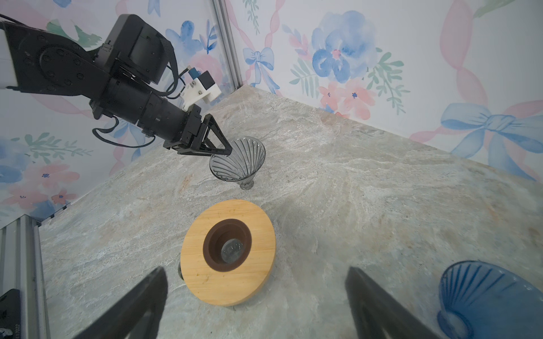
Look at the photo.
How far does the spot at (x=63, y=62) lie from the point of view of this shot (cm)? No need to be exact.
about 20cm
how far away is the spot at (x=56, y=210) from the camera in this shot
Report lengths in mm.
about 528mm
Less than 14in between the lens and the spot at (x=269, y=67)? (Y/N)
N
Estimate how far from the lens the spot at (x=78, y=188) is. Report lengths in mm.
about 544mm
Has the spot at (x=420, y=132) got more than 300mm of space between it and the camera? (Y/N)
Y
